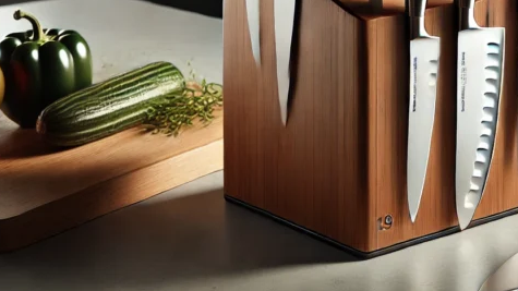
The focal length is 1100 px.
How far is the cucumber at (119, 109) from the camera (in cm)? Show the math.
Opposite edges: (39, 134), (184, 76)
True span ≈ 16.6 cm
Apparent span = sqrt((184 - 39)^2 + (134 - 76)^2) = 156 px
Depth = focal length * true span / apparent span = 1100 * 16.6 / 156 = 117.1 cm
